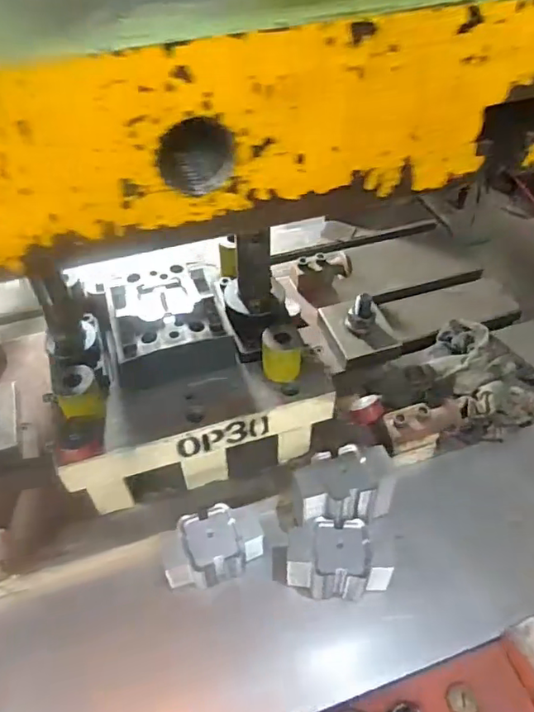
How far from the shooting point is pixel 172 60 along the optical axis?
18.0cm

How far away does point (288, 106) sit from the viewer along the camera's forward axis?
20.4 centimetres

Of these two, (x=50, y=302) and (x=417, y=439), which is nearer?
(x=50, y=302)

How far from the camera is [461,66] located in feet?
0.713

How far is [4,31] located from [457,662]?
597 millimetres

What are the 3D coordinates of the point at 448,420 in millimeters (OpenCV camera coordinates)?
(214, 76, 632)

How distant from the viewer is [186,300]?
57.8cm

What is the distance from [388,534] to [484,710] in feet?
0.591

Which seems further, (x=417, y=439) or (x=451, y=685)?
(x=417, y=439)

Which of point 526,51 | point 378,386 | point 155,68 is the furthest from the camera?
point 378,386

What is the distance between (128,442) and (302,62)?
1.379 feet

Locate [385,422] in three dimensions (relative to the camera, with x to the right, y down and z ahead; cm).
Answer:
(13.9, 7.8, 62.9)

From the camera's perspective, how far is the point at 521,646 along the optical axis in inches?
20.24

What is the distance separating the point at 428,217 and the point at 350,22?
3.099 ft

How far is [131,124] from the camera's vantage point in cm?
19.1

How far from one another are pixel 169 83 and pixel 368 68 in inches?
3.04

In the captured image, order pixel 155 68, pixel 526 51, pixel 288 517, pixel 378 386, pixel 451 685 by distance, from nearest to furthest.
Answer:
1. pixel 155 68
2. pixel 526 51
3. pixel 451 685
4. pixel 288 517
5. pixel 378 386

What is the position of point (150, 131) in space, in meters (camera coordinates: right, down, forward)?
(-0.043, -0.082, 0.195)

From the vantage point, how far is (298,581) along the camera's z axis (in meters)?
0.560

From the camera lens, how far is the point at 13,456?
61.9 centimetres

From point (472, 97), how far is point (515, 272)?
6.444ft

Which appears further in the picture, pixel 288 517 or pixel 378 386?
pixel 378 386

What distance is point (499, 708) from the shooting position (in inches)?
19.67
